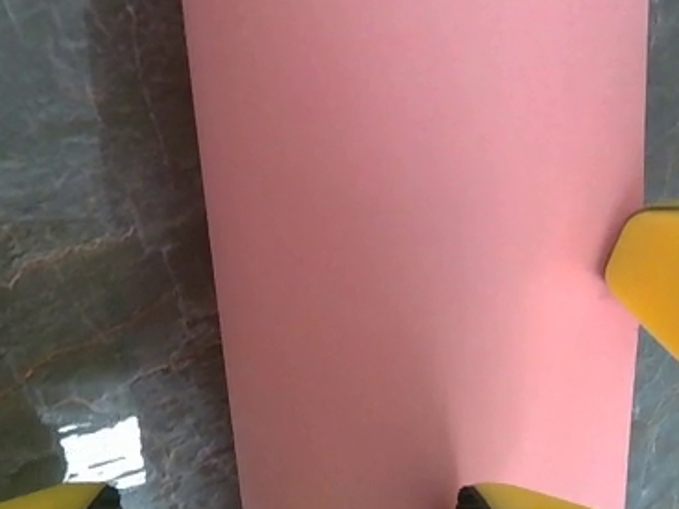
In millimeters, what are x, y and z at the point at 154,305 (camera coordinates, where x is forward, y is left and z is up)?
(100, 26, -7)

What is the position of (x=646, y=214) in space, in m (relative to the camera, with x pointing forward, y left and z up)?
(0.128, -0.052, 0.007)

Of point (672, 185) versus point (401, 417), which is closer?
point (401, 417)

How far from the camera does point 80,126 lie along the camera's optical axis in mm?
88

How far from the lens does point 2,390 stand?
0.292ft

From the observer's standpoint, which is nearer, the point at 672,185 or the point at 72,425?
the point at 72,425

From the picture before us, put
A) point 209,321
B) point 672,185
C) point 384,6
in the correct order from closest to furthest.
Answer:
point 384,6
point 209,321
point 672,185

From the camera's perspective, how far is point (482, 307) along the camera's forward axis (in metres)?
0.102

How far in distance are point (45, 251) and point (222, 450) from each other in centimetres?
4.4

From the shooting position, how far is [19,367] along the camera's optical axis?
9.0 centimetres

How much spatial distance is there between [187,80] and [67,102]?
0.017 meters

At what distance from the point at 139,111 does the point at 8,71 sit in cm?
1.7

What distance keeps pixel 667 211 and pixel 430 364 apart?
0.056 metres

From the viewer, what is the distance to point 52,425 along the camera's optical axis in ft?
0.309

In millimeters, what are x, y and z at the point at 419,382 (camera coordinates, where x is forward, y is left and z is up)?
(99, -11, -17)

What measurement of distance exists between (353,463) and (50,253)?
49 mm

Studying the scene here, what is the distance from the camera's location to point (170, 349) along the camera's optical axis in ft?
0.339

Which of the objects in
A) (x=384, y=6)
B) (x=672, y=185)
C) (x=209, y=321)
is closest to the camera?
(x=384, y=6)

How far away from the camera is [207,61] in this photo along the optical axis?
0.091 m

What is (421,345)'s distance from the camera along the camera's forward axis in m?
0.098

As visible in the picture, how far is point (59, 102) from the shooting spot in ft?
0.280

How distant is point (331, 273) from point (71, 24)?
44mm
